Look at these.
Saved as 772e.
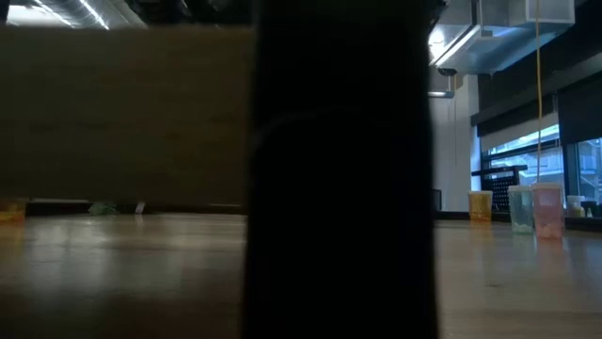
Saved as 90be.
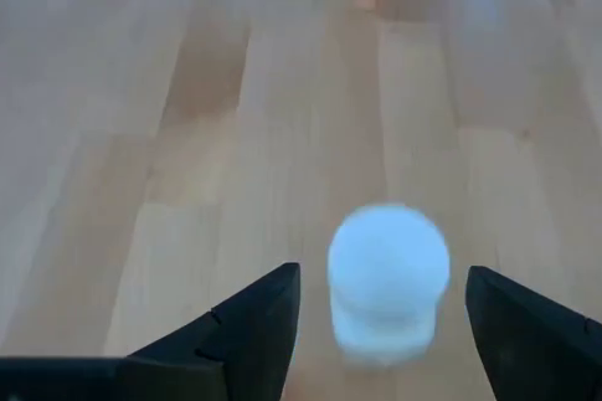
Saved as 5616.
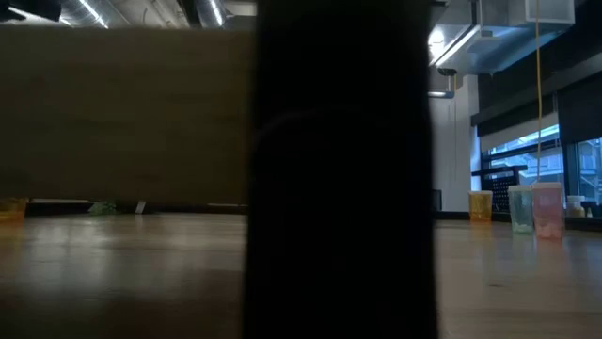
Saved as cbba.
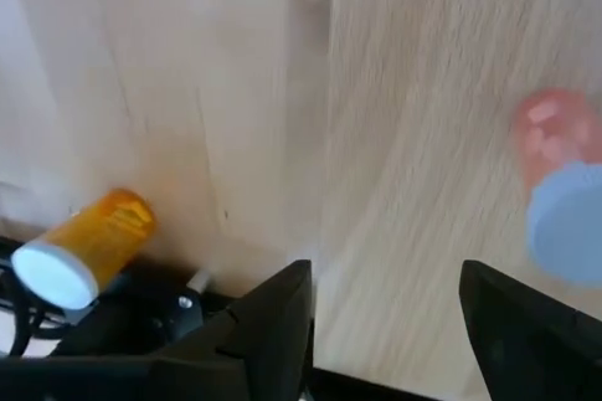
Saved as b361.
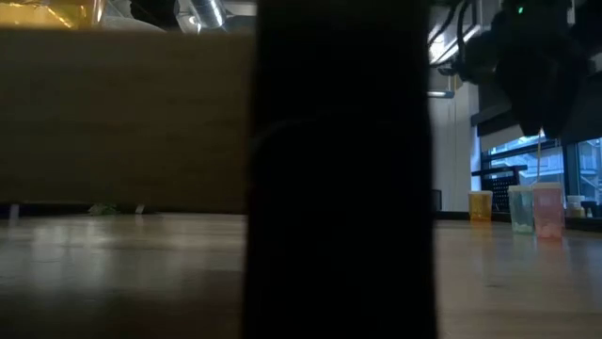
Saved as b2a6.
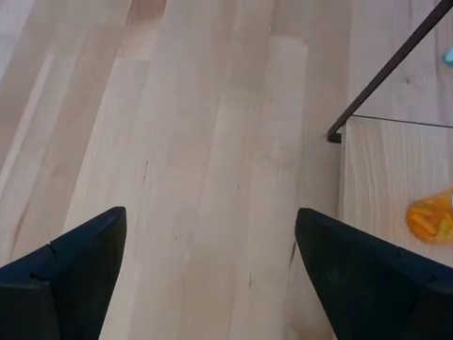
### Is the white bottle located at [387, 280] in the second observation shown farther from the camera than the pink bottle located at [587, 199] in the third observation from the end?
yes

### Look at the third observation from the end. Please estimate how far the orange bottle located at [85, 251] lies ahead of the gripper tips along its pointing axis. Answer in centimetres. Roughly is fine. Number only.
10

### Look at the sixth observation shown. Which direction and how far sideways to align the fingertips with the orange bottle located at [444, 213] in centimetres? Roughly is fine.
right 18

